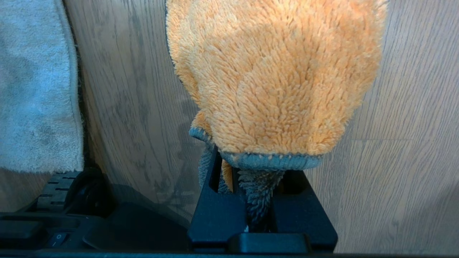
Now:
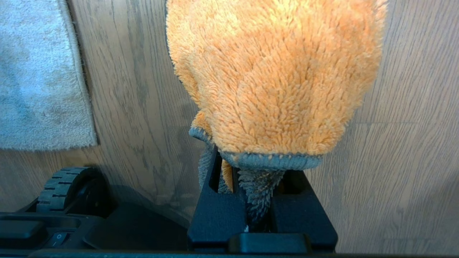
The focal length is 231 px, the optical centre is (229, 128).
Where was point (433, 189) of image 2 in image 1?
[427, 202]
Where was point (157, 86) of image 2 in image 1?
[159, 105]
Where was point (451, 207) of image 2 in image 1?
[445, 219]
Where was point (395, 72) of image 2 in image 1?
[389, 92]
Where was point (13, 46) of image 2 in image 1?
[18, 67]
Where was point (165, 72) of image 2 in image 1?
[166, 92]
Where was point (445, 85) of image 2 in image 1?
[437, 104]
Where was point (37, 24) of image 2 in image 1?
[41, 47]
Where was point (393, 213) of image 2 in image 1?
[389, 225]
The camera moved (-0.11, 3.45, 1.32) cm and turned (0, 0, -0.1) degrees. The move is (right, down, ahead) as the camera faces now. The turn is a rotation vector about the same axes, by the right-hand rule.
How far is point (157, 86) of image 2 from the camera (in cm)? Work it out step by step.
Match in image 1: (159, 105)
Lens distortion: small
With the camera's turn undone = (159, 105) rotated by (0, 0, 0.1) degrees = (159, 105)
Parallax in y = 105 − 86 = 19 px
Pixels from centre = 105 − 128 = -23 px
Depth = (focal length × move down − pixels from centre × move ahead) / parallax = (231 × 3.45 − (-23) × 1.32) / 19 = (796.95 − (-30.36)) / 19 = 827.31 / 19 = 43.5 cm
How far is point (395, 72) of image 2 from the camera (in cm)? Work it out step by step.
Match in image 1: (389, 92)
Lens distortion: small
With the camera's turn undone = (389, 92) rotated by (0, 0, 0.1) degrees = (389, 92)
Parallax in y = 92 − 72 = 20 px
Pixels from centre = 92 − 128 = -36 px
Depth = (focal length × move down − pixels from centre × move ahead) / parallax = (231 × 3.45 − (-36) × 1.32) / 20 = (796.95 − (-47.52)) / 20 = 844.47 / 20 = 42.2 cm
